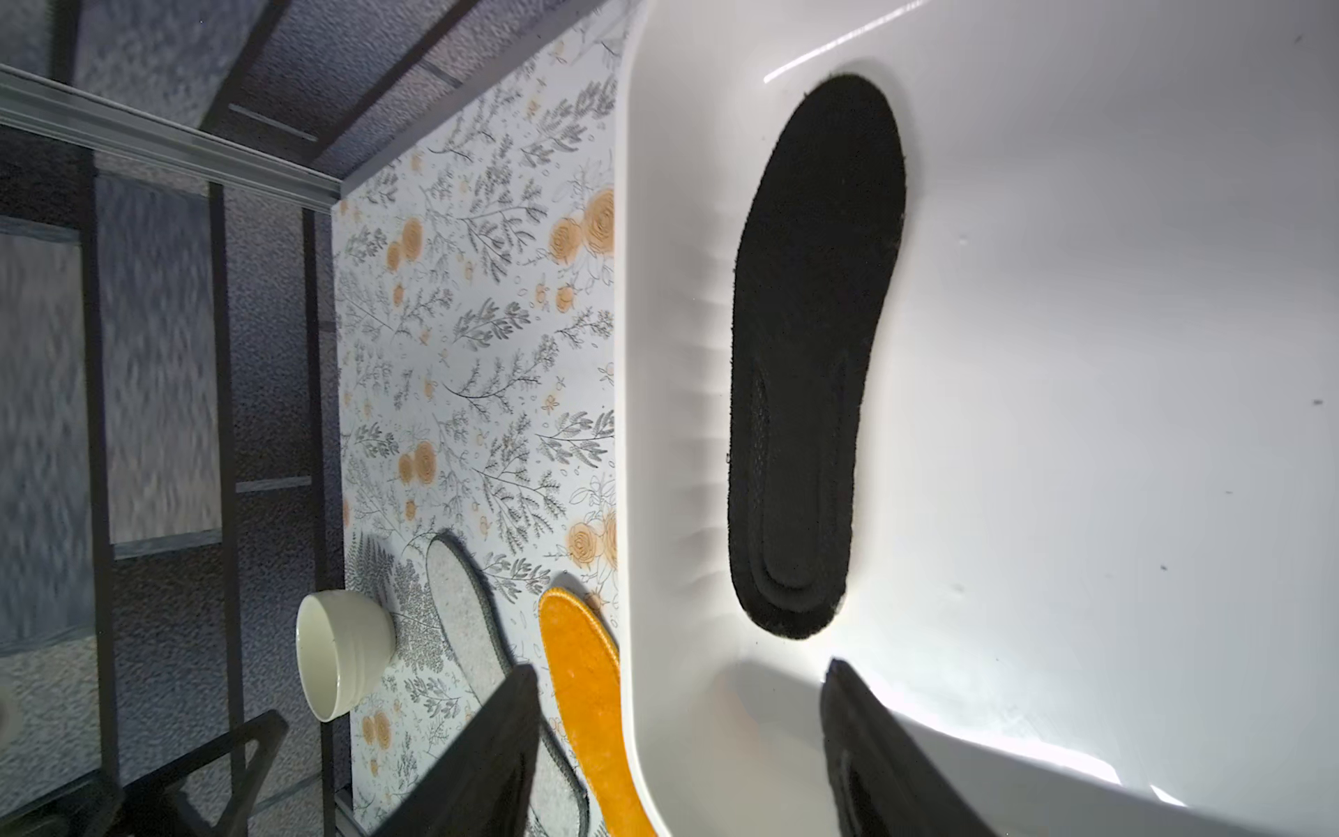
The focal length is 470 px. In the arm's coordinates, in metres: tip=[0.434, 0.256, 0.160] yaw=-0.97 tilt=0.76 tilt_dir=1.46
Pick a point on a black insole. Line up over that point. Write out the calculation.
Black insole: at (820, 239)
Going straight down, the gripper lands at: (869, 543)
Offset right in the image ~ -0.017 m
Offset up in the image ~ 0.128 m
Image right, in the arm's axes = (cos(yaw), sin(yaw)) = (cos(-0.97), sin(-0.97)) = (0.565, -0.825)
Image up, in the arm's axes = (-sin(yaw), cos(yaw)) = (0.825, 0.565)
Move = offset right * image right + offset up * image up = -0.017 * (0.565, -0.825) + 0.128 * (0.825, 0.565) = (0.096, 0.086) m
New position = tip + move = (0.434, 0.256) + (0.096, 0.086) = (0.530, 0.342) m
Length of the move = sqrt(0.096**2 + 0.086**2) = 0.129 m
Already lined up (within 0.02 m)? 0.129 >= 0.02, so no
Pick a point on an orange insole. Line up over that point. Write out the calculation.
Orange insole: at (579, 646)
Going straight down, the gripper lands at: (869, 543)
Offset right in the image ~ -0.187 m
Offset up in the image ~ -0.091 m
Image right, in the arm's axes = (cos(yaw), sin(yaw)) = (cos(-0.97), sin(-0.97)) = (0.565, -0.825)
Image up, in the arm's axes = (-sin(yaw), cos(yaw)) = (0.825, 0.565)
Move = offset right * image right + offset up * image up = -0.187 * (0.565, -0.825) + (-0.091) * (0.825, 0.565) = (-0.181, 0.103) m
New position = tip + move = (0.434, 0.256) + (-0.181, 0.103) = (0.253, 0.359) m
Length of the move = sqrt((-0.181)**2 + 0.103**2) = 0.208 m
Already lined up (within 0.02 m)? 0.208 >= 0.02, so no
